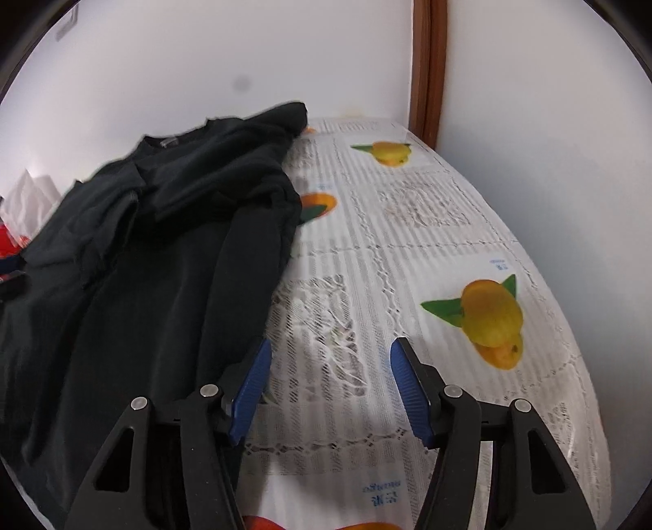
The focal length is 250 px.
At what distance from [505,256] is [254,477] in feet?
0.774

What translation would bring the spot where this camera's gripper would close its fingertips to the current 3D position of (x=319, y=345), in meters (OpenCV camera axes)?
(-0.008, 0.003, 0.005)

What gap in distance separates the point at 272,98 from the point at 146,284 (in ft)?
1.439

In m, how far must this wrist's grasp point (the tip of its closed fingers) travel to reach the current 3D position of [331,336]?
0.009

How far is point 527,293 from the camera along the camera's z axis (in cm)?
15.2

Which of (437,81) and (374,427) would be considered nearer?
(374,427)

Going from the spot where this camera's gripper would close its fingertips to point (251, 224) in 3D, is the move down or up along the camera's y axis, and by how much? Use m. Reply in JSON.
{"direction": "up", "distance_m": 0.072}

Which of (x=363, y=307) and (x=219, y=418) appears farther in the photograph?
(x=363, y=307)

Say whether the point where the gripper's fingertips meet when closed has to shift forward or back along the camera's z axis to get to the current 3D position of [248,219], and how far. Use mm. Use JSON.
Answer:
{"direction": "forward", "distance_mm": 52}

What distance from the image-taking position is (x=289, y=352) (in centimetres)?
13.1

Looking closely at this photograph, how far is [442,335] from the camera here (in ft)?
0.445

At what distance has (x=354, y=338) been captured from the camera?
136 millimetres

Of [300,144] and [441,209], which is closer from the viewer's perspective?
[441,209]

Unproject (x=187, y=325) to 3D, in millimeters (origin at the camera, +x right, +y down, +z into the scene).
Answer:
(-82, 30, 122)

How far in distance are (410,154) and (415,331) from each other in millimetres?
267

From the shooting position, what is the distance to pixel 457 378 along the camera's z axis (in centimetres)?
11.7

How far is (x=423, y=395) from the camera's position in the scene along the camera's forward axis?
0.227 ft

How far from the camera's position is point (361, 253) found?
0.593 ft

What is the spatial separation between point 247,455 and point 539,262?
350 millimetres

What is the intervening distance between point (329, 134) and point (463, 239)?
281mm

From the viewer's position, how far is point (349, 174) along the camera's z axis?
0.265m

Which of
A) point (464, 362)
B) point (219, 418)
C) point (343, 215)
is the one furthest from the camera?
point (343, 215)

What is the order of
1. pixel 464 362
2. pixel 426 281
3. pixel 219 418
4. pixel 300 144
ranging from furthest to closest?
pixel 300 144 > pixel 426 281 > pixel 464 362 > pixel 219 418

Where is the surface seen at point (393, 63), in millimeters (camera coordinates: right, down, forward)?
(122, -419, 360)

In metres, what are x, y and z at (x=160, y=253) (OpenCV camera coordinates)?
(-0.140, -0.016, 0.169)

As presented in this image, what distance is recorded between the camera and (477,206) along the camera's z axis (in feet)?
0.744

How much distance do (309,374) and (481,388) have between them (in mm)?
97
